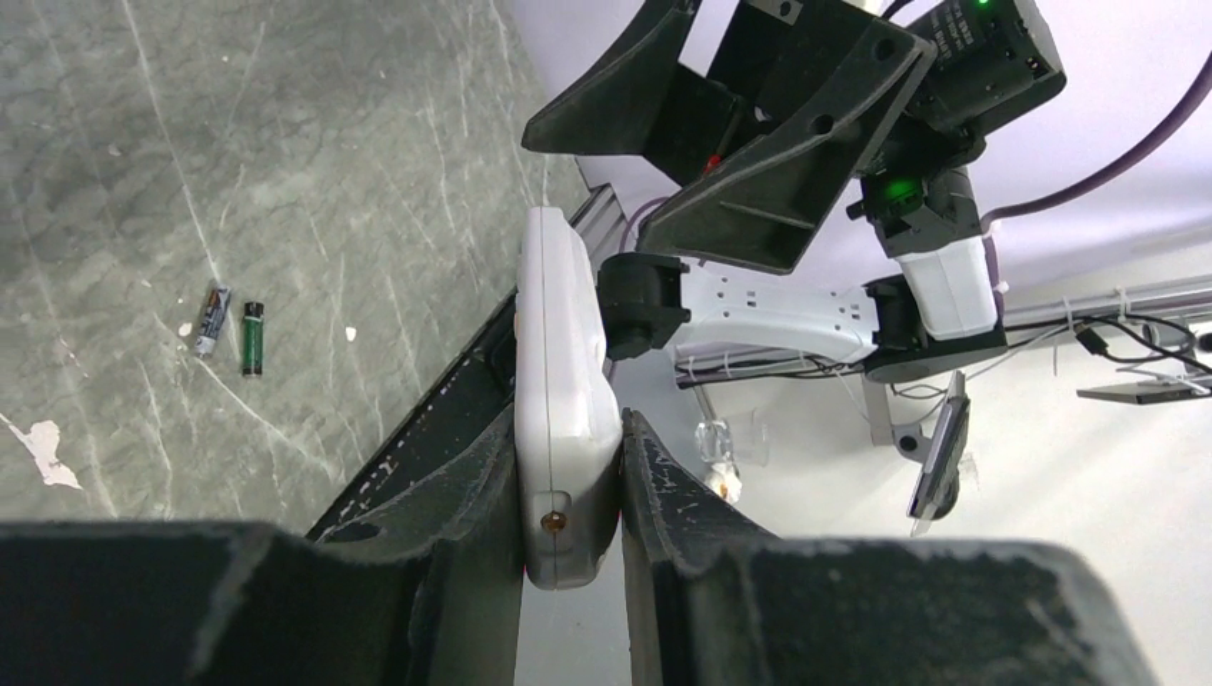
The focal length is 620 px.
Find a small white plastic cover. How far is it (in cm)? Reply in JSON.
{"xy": [566, 406], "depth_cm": 11.2}
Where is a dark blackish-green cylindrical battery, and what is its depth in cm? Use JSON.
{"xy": [255, 307], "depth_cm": 35.4}
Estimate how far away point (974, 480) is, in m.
1.006
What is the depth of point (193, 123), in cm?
34.7
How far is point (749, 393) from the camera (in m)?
1.040
